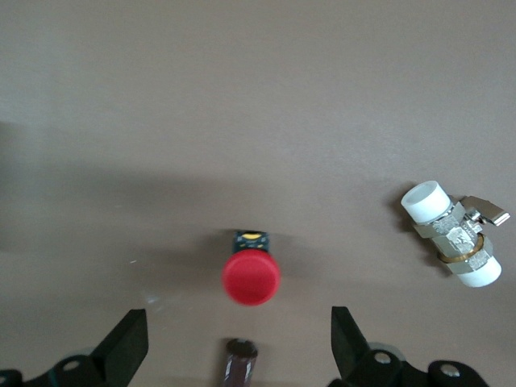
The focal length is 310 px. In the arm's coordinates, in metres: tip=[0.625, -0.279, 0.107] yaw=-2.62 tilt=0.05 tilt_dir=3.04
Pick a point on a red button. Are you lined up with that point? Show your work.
Red button: at (251, 276)
Going straight down, the gripper lands at: (242, 284)
Gap right in the picture: about 0.007 m
Gap up in the picture: about 0.005 m
Picture right, in the arm's axes = (cos(yaw), sin(yaw)) = (cos(-2.62), sin(-2.62)) = (-0.867, -0.498)
Picture up, in the arm's axes = (-sin(yaw), cos(yaw)) = (0.498, -0.867)
Move = gap right * picture right + gap up * picture up = 0.007 * (-0.867, -0.498) + 0.005 * (0.498, -0.867) = (-0.004, -0.008) m
Target = tip + move = (0.625, -0.279) + (-0.004, -0.008) = (0.621, -0.287) m
Length of the move = sqrt((-0.004)^2 + (-0.008)^2) = 0.009 m
Lined up (within 0.02 m)? 0.009 < 0.02, so yes
